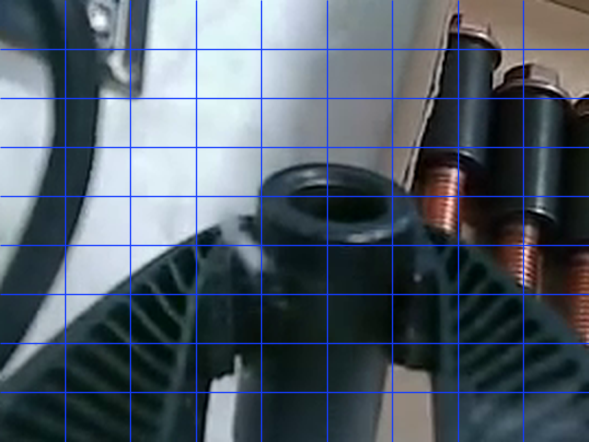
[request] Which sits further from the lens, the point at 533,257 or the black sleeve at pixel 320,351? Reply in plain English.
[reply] That's the point at 533,257.
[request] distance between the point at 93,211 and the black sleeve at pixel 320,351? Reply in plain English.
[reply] About 105 millimetres, straight-line.
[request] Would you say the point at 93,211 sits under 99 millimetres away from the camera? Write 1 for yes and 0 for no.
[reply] 0
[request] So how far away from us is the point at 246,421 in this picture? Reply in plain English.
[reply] Approximately 138 millimetres.
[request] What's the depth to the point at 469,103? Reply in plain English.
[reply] Looks like 231 millimetres.
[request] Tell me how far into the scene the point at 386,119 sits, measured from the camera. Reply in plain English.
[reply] Estimated at 245 millimetres.
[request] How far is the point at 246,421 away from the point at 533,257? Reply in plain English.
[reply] Somewhere around 106 millimetres.
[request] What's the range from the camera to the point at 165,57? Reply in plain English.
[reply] About 241 millimetres.
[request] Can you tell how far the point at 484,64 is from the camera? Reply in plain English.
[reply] Looks like 237 millimetres.
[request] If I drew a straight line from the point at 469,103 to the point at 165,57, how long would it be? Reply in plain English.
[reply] 75 millimetres or so.
